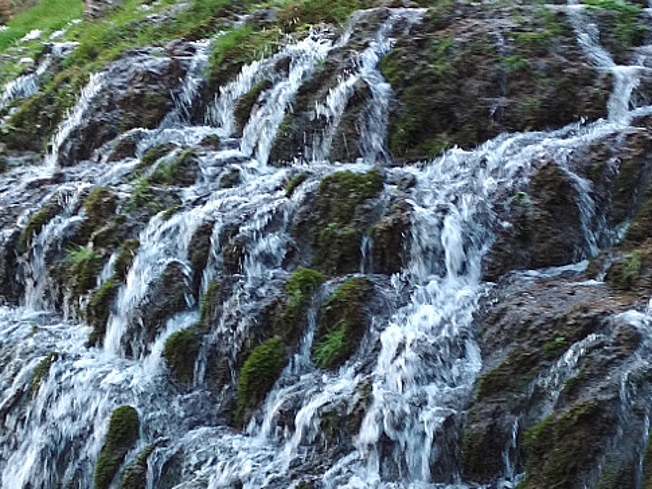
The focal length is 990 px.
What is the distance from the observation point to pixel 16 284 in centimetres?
842

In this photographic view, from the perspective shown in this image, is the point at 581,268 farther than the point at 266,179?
No

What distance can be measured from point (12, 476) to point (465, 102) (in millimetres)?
4220

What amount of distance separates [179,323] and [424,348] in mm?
2020

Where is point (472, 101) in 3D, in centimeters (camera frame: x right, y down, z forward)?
(111, -108, 749)

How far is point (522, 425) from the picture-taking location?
5060 millimetres

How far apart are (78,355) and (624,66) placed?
455 centimetres

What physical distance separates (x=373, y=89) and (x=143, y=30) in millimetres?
4128

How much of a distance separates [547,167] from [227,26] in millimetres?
4903

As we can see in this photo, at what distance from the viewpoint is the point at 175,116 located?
937 centimetres

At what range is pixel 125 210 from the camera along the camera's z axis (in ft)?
26.2

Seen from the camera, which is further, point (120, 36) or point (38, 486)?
point (120, 36)

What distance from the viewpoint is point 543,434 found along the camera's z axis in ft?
16.0

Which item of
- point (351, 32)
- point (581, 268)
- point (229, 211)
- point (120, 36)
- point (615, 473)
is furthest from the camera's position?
point (120, 36)

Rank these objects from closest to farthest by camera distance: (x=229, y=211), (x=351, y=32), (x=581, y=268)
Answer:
1. (x=581, y=268)
2. (x=229, y=211)
3. (x=351, y=32)

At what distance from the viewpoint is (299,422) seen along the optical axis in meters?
5.72

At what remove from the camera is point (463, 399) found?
5.34 meters

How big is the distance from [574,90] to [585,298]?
2.24 metres

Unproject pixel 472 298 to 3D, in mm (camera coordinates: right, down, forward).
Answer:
(881, 328, 5948)

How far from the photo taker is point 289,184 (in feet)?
24.0

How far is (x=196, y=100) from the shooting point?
9359 mm

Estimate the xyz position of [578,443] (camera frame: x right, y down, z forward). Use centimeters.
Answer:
(121, 96, 475)

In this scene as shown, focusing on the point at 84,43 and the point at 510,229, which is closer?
the point at 510,229
